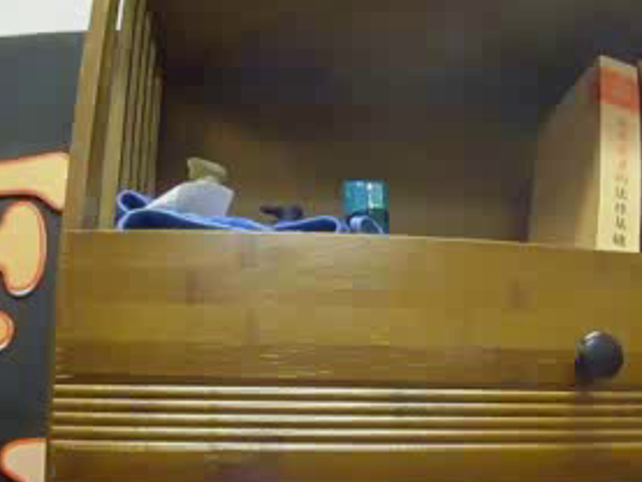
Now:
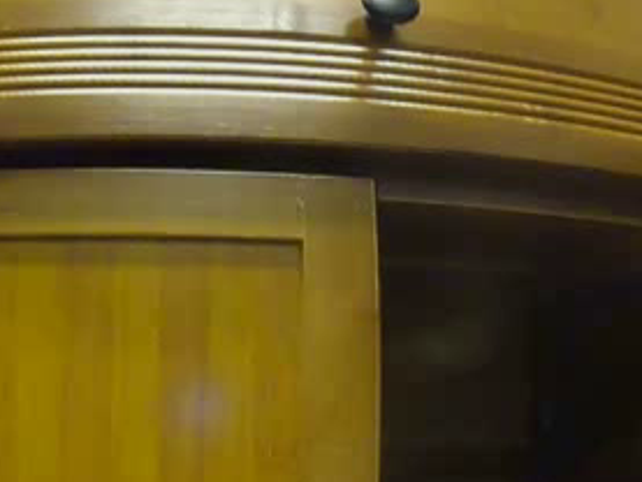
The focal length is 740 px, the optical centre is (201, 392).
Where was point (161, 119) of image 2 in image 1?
[418, 472]
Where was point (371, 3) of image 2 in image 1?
[584, 354]
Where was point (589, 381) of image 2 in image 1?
out of view
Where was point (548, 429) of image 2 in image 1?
out of view
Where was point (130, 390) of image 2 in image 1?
out of view
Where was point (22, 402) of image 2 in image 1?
out of view
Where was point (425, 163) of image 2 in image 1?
out of view
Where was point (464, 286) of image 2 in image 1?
out of view
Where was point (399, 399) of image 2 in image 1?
out of view
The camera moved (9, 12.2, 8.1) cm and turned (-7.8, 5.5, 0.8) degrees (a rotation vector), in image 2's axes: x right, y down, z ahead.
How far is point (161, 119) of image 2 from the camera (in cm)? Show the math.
Match in image 1: (418, 472)
Lens distortion: too large to triangulate
Estimated depth: about 28.6 cm
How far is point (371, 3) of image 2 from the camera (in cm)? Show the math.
Match in image 1: (584, 354)
Lens distortion: too large to triangulate
Estimated depth: about 28.0 cm
